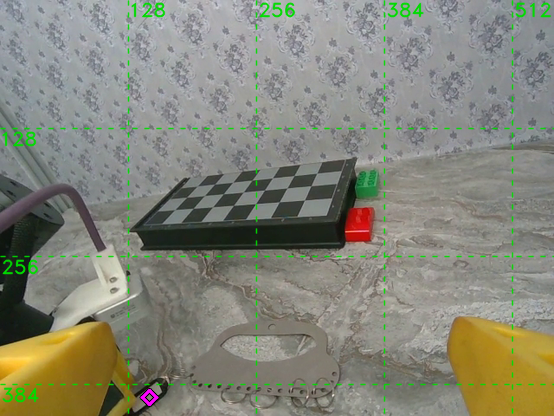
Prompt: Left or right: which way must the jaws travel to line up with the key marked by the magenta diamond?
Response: Left.

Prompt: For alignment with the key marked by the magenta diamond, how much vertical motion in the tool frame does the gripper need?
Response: 23.5 cm down.

